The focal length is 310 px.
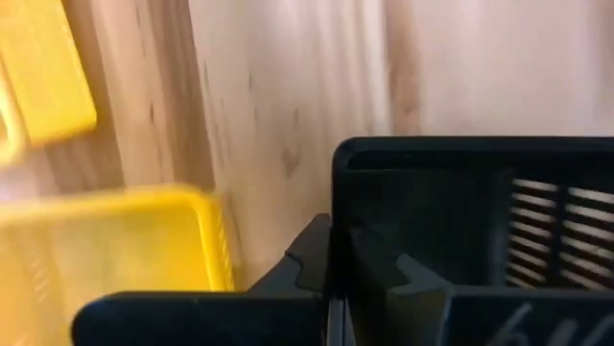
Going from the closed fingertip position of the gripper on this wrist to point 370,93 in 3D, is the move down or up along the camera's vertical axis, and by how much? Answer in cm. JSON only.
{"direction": "up", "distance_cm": 5.9}

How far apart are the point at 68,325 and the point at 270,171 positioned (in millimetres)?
136

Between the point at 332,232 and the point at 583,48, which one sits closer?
the point at 332,232

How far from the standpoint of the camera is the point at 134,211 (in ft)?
0.516

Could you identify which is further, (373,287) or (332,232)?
(332,232)

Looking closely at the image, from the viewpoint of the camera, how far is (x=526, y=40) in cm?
15.0

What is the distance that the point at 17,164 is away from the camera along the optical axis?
0.155 metres

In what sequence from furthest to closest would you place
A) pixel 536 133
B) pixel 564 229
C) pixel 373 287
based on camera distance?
pixel 536 133
pixel 564 229
pixel 373 287

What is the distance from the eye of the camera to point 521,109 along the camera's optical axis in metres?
0.154

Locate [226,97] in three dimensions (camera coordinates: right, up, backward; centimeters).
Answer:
(-4.0, 3.8, -15.2)

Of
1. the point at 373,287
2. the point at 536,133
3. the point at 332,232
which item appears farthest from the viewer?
the point at 536,133

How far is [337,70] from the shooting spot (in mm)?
151

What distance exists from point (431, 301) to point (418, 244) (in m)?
0.122

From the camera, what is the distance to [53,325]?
164mm

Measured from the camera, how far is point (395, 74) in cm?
15.1

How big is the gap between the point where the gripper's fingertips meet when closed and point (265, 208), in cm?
6.0

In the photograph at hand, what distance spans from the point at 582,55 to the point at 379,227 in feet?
0.429

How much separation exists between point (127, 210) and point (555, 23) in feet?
0.758

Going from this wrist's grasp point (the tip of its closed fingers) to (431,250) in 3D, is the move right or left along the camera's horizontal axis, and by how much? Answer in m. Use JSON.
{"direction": "right", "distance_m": 0.052}

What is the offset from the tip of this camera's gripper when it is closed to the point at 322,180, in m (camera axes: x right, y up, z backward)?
(-0.003, 0.017, -0.049)

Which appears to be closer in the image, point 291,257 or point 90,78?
point 291,257

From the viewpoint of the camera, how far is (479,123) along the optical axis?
0.155 meters

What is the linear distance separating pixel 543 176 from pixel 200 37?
0.559 ft

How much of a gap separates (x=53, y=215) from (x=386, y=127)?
0.175 metres

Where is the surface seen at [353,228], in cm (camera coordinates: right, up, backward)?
(1.3, -1.5, -9.0)

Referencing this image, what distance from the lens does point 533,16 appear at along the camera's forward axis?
148mm

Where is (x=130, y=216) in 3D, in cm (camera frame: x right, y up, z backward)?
(-9.1, -2.1, -15.7)
